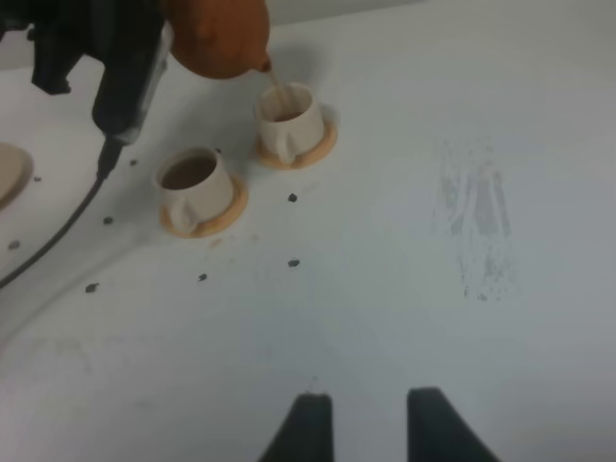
Is my end effector aligned on the round orange-brown clay teapot inside 40 mm? Answer in JSON. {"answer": false}
how far ahead of the gripper tips is the round orange-brown clay teapot along its axis
(Unit: millimetres) Answer in JSON. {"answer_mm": 321}
